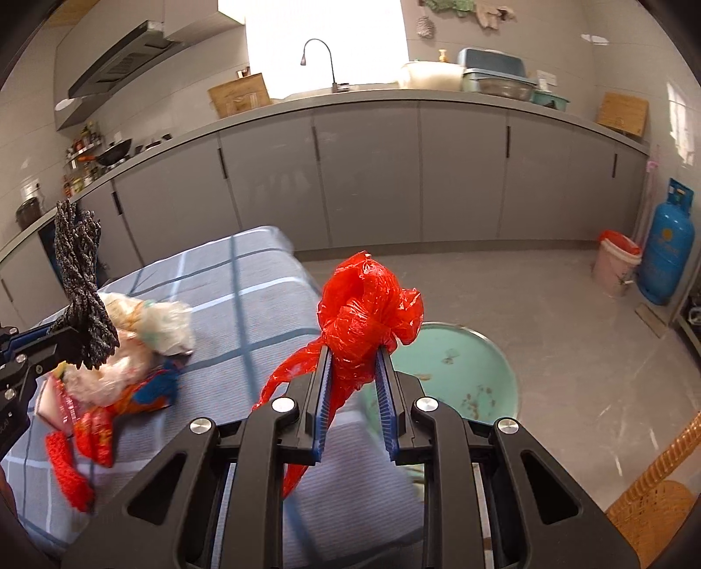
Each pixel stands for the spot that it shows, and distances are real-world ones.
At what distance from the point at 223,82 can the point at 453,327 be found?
6.020ft

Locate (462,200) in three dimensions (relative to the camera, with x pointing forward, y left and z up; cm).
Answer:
(109.2, -49.7, 39.2)

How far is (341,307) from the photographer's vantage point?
0.127m

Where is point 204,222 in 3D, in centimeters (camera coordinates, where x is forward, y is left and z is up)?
(119.3, 73.5, 32.9)

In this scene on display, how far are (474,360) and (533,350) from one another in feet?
1.926

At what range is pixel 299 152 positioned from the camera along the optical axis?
1.000 m

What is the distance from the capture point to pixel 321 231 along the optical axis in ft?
4.009

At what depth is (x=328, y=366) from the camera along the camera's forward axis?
0.105m

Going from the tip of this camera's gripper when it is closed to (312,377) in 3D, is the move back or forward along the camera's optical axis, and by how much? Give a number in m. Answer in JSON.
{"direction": "back", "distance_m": 0.032}

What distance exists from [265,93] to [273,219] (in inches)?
30.92

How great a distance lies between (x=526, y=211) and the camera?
3.569 ft

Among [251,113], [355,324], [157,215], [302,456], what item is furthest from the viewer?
[157,215]

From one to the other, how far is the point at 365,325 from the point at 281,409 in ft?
0.180

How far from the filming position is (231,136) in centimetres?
94.7

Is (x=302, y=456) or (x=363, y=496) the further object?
(x=363, y=496)

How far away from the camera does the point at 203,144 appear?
3.140ft

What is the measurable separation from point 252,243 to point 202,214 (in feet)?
3.146

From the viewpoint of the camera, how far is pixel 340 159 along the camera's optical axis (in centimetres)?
101.6

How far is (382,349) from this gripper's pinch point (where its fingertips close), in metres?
0.021

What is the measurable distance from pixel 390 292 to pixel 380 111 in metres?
1.031

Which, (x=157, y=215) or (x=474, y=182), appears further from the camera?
(x=157, y=215)

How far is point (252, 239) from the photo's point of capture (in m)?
0.464

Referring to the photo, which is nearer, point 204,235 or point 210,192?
point 210,192

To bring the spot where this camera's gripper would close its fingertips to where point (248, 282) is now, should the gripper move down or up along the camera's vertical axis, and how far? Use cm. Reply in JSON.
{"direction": "up", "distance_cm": 4.3}

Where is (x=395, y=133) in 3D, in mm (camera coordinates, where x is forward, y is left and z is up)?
(940, -176, 614)

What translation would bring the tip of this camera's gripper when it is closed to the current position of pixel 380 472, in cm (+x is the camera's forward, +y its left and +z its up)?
(2.0, -1.8, -8.6)

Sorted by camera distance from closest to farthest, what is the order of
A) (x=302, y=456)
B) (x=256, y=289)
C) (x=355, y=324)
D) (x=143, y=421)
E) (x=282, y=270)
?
(x=302, y=456) < (x=355, y=324) < (x=143, y=421) < (x=256, y=289) < (x=282, y=270)
